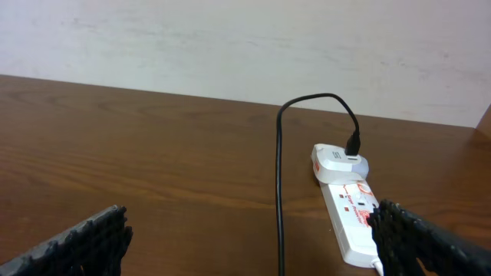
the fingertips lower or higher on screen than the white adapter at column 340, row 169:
lower
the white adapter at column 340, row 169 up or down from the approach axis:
down
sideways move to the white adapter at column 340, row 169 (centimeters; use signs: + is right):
12.8
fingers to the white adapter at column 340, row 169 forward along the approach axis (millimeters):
214
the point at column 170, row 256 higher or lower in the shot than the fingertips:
lower
